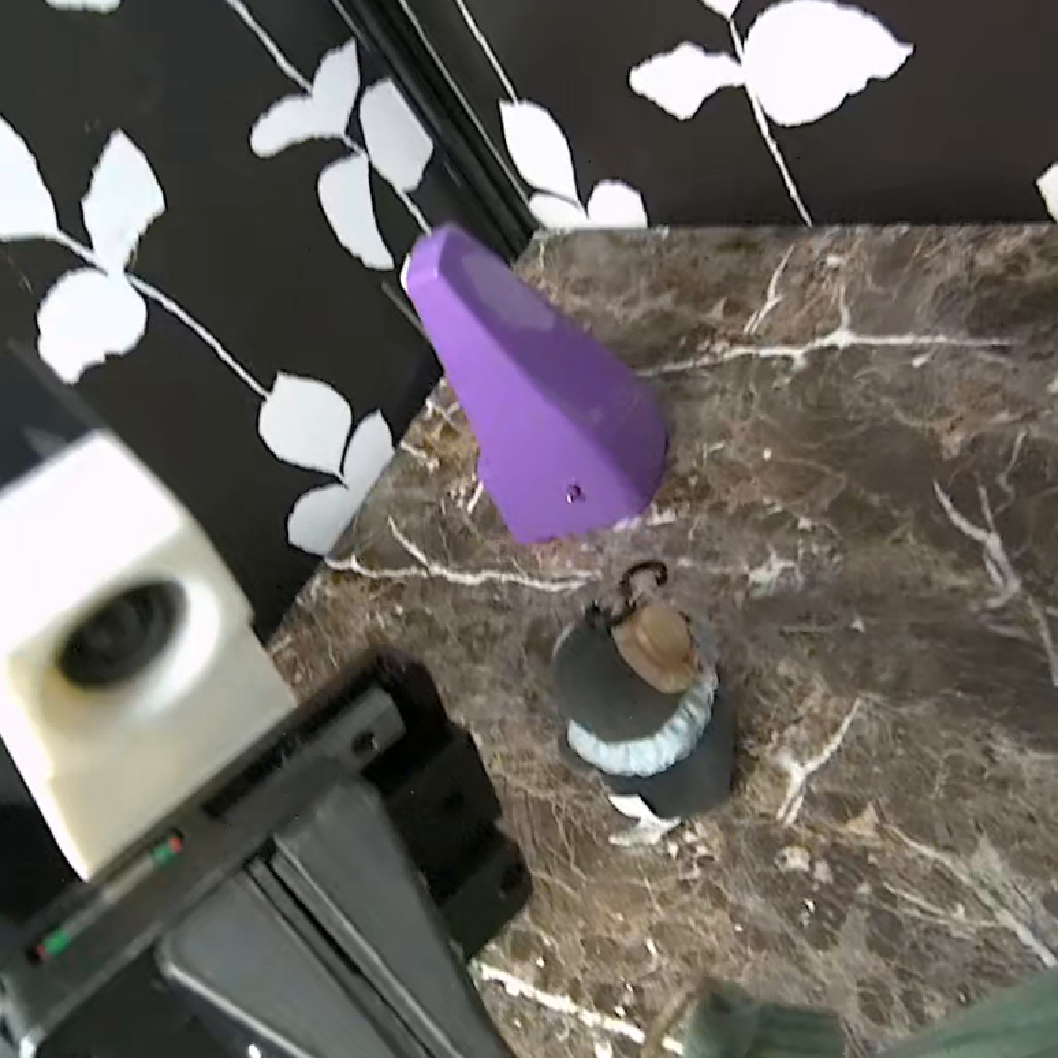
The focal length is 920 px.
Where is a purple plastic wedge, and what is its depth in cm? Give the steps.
Location: (559, 408)
Endpoints: (497, 258), (601, 526)
Apparent size = √((601 − 497)² + (526 − 258)²) = 287 px
Real size ≈ 17.1 cm
Distance from the camera = focal length × real size / apparent size = 920 × 17.1 / 287 = 54.8 cm
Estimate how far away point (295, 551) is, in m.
0.836
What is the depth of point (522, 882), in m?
0.218
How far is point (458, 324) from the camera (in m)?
0.521
